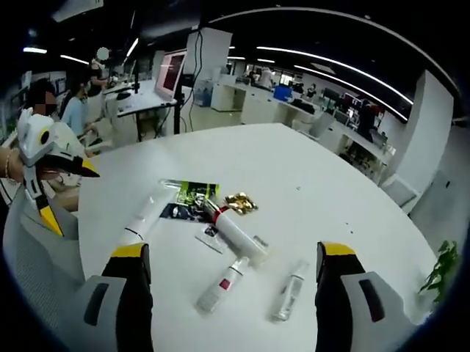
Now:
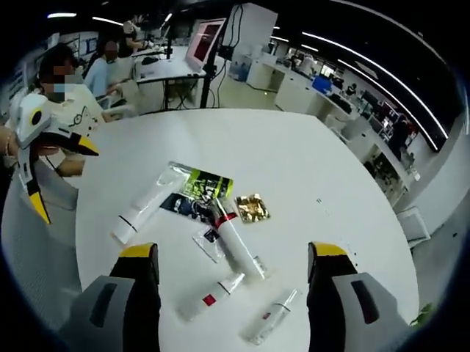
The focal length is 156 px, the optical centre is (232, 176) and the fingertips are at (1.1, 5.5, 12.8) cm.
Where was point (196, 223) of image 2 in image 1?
[195, 223]
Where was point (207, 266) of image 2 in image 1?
[213, 257]
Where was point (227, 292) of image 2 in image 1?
[239, 273]
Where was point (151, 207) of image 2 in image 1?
[152, 217]
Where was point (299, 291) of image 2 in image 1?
[306, 262]
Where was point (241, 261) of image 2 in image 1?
[243, 246]
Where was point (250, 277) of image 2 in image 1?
[254, 258]
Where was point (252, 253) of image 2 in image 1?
[251, 235]
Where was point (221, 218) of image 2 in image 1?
[216, 213]
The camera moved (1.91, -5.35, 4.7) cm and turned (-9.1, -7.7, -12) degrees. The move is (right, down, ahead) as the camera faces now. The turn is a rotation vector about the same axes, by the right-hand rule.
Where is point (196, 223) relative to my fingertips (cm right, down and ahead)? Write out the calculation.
Same point in image 1: (195, 223)
Lens distortion: small
Without the rotation = (195, 223) rotated by (9.1, 7.7, 12) degrees = (211, 190)
Disparity in y = 190 − 223 = -33 px
Pixels from centre = 190 − 176 = 14 px
Depth = (focal length × move down − pixels from centre × move ahead) / disparity = (156 × (-5.35) − 14 × 4.7) / (-33) = (-834.6 − 65.8) / (-33) = -900.4 / (-33) = 27.3 cm
Right of the camera ≈ -6.7 cm
Down from the camera ≈ 8.8 cm
Offset = (right, down, depth) − fingertips = (-6.7, 8.8, 27.3) − (1.1, 5.5, 12.8) = (-7.8, 3.3, 14.5) cm
If I closed now, would that point be between the fingertips? no
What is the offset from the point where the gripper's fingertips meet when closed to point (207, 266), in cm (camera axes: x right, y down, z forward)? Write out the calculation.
Same point in image 1: (213, 257)
Lens distortion: too large to triangulate
Depth ≈ 22.9 cm
Right of the camera ≈ -4.3 cm
Down from the camera ≈ 15.4 cm
Offset = (right, down, depth) − fingertips = (-4.3, 15.4, 22.9) − (1.1, 5.5, 12.8) = (-5.4, 9.9, 10.1) cm
If I closed now, would that point be between the fingertips? no
